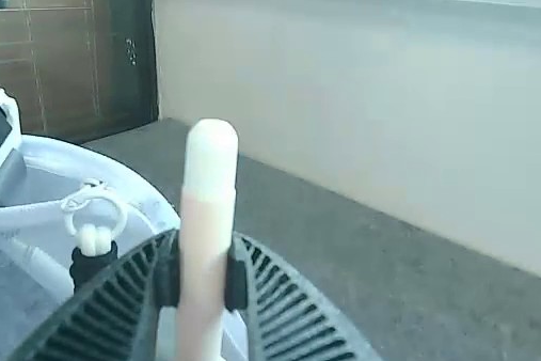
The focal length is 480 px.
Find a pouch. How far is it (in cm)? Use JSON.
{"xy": [49, 179], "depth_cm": 22.2}
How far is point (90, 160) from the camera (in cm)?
20.8
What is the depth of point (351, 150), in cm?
57.0
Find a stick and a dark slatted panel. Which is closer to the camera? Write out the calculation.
Stick: at (205, 205), depth ≈ 11.2 cm
Dark slatted panel: at (69, 56), depth ≈ 73.9 cm
Comparison: 11.2 < 73.9
Answer: stick
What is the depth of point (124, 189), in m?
0.195
